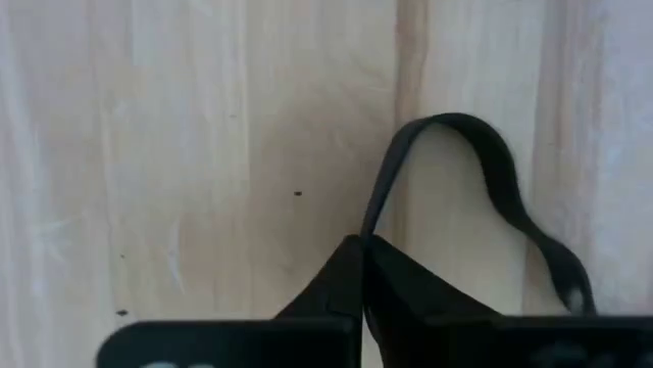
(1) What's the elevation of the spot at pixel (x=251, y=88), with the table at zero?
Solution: It's 0.0 centimetres up.
